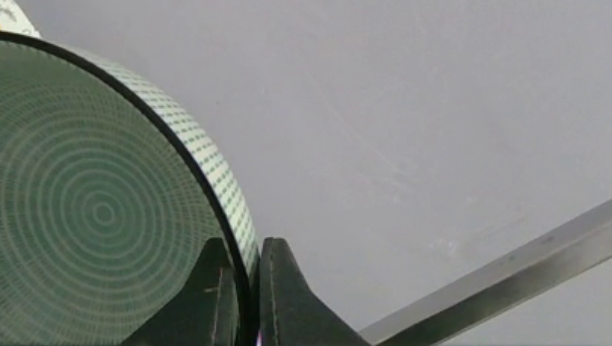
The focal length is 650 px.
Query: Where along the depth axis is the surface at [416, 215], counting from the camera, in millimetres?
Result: 538 mm
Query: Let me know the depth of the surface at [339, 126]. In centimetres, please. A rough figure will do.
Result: 51 cm
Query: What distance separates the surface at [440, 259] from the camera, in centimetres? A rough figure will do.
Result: 55 cm
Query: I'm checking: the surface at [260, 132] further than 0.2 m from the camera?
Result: yes
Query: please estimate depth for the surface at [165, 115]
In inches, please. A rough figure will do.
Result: 5 in
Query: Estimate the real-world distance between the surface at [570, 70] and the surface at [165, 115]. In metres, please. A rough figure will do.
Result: 0.44 m
